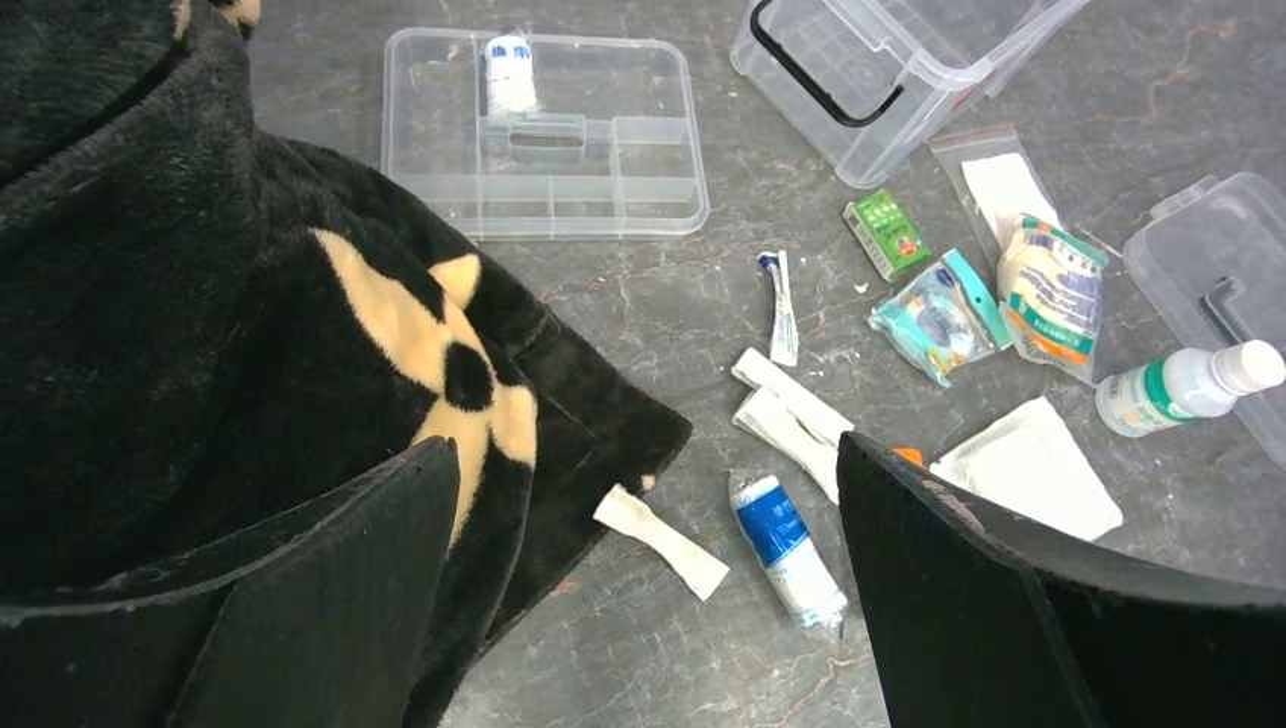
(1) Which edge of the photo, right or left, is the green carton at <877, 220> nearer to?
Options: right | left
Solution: right
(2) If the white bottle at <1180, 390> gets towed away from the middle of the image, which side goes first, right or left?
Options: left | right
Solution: right
